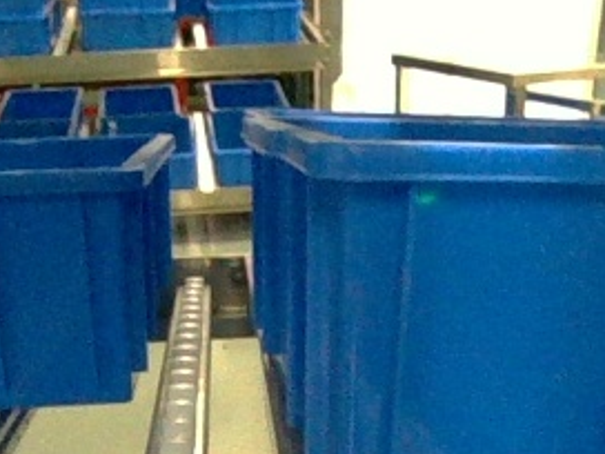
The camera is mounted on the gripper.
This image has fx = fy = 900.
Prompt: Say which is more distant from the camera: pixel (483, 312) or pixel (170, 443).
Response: It would be pixel (170, 443).

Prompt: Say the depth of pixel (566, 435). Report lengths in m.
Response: Its depth is about 0.394 m.

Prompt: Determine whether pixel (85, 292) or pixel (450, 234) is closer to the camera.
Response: The nearer one is pixel (450, 234).

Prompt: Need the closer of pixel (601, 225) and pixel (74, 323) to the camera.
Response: That would be pixel (601, 225).

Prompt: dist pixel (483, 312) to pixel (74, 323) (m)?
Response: 0.341 m

